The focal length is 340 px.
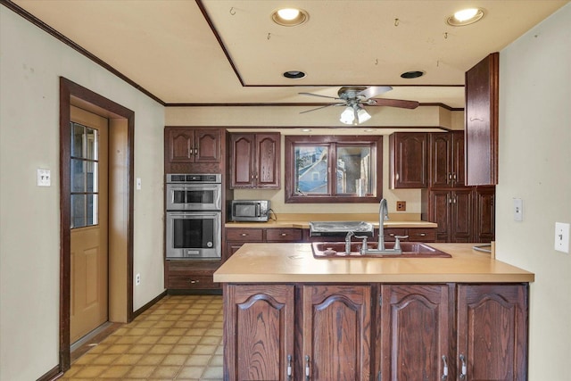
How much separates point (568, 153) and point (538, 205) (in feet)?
1.05

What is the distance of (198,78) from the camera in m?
3.14

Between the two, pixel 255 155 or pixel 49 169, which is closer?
pixel 49 169

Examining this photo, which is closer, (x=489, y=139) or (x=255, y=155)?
(x=489, y=139)

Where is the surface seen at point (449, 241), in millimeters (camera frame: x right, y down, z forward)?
(2057, 639, 4246)

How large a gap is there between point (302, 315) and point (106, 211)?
7.65 feet

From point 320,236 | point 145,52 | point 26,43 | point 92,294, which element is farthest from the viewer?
point 320,236

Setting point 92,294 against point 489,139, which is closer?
point 489,139

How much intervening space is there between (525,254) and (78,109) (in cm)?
332

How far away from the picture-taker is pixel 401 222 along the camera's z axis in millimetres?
4301

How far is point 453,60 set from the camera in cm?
234

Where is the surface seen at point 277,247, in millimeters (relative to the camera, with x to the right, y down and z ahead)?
(-57, 430, 2545)

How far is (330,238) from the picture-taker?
4.05m

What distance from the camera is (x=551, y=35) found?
5.44ft

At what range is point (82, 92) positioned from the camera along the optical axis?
2553 millimetres

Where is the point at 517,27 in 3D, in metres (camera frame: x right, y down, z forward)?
(1.24, -0.87, 1.80)

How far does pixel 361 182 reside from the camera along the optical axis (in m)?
4.71

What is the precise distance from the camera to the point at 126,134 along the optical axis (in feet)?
10.6

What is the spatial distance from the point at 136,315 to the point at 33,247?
5.11 ft

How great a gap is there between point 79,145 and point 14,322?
147 cm

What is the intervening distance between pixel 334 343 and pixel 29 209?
77.1 inches

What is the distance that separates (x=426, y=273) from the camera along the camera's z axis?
5.75 feet

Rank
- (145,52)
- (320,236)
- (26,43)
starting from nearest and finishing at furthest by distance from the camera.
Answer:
(26,43) → (145,52) → (320,236)
